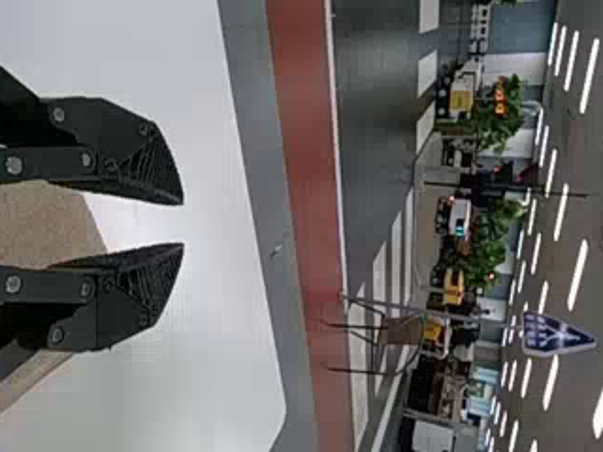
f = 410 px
From the viewpoint of this photo, the point at (306, 95) is 2.79 m away.
distance from the point at (285, 242) to the towel at pixel (38, 225) is roughly 2.49 m
The camera depth at the towel at pixel (38, 225) is 0.30 m.
The 3D distance between the point at (272, 419) and the point at (496, 129) comes to 9.31 m.
Of the point at (496, 129) and the point at (409, 247), the lower depth value goes to the point at (409, 247).
From the lens, the point at (272, 419) is about 0.81 m away.
The 3D distance between the point at (409, 247) and the point at (336, 313) comes to 3.31 m.
Measured from the camera, the farther of the point at (451, 112) and the point at (285, 242) is the point at (451, 112).
